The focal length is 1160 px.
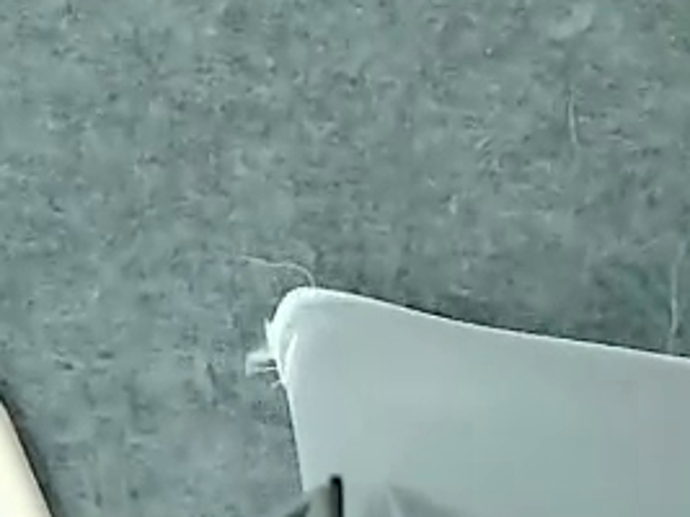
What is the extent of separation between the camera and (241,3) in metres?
0.362

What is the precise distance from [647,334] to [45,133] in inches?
6.99

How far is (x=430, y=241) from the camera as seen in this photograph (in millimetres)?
323

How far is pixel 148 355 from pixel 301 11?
0.115 m

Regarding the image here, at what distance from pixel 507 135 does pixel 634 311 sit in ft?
0.209

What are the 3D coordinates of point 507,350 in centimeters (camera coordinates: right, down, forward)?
(4.1, 2.3, 29.3)

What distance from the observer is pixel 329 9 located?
360 mm

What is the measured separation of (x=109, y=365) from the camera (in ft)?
1.028

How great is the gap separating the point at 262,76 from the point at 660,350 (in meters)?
0.139

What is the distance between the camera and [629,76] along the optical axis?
34.3 centimetres

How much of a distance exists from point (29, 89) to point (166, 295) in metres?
0.078

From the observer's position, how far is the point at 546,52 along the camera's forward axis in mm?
348

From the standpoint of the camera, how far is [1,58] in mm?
359

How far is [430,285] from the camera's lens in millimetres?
318

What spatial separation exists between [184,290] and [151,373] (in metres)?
0.025

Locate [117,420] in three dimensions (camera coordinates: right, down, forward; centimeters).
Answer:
(-5.8, 4.2, 30.6)

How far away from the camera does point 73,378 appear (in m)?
0.312

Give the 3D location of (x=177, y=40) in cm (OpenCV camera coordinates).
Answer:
(-4.8, -6.3, 35.8)
